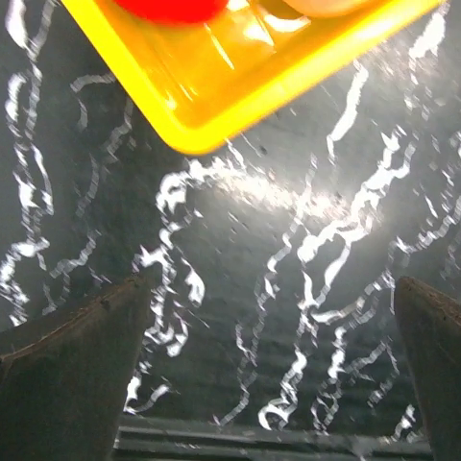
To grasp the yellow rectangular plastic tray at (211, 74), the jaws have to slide left.
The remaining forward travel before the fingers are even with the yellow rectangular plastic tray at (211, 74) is 15.0 centimetres.
